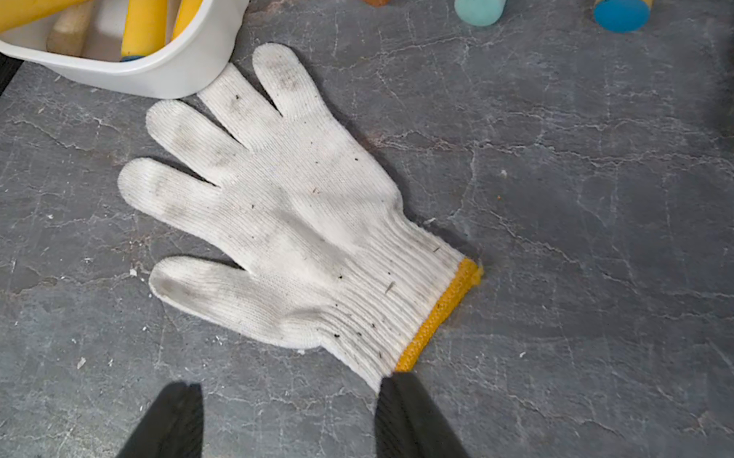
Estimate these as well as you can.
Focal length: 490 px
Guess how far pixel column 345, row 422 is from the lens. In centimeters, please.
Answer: 26.8
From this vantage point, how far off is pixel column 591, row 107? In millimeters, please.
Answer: 289
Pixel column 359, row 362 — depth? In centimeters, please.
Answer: 26.0
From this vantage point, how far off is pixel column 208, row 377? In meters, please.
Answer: 0.274
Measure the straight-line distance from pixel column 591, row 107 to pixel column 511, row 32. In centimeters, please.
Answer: 6.1
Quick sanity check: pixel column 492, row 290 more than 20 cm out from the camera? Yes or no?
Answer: yes
